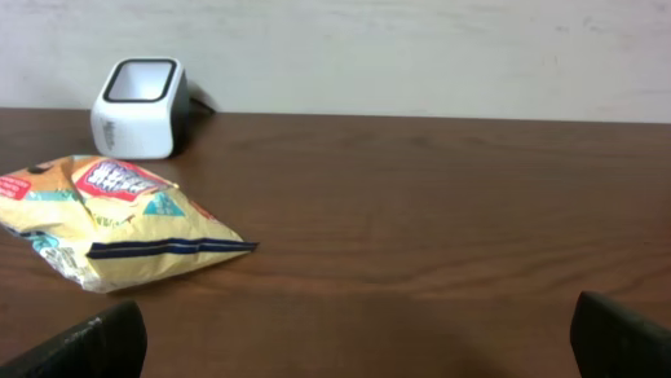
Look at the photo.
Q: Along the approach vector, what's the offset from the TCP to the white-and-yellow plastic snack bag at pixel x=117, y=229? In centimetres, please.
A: 18.4cm forward.
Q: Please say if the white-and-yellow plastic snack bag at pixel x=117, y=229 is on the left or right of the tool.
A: Confirmed: left.
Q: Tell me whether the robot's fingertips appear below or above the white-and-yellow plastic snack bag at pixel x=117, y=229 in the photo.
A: The robot's fingertips appear below the white-and-yellow plastic snack bag at pixel x=117, y=229 in the photo.
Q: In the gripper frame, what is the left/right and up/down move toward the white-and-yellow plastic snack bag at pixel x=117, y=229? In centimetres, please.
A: It's 16.8cm left and 8.3cm down.
